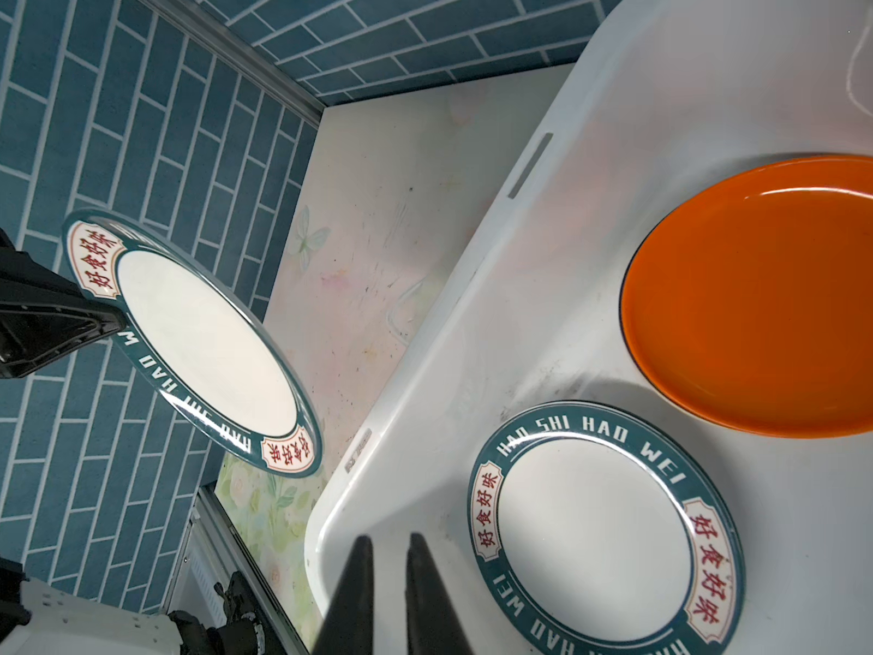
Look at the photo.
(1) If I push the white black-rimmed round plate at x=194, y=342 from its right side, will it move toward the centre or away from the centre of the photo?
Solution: Away from the centre
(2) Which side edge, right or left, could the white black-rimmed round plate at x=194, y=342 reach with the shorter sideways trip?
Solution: Left
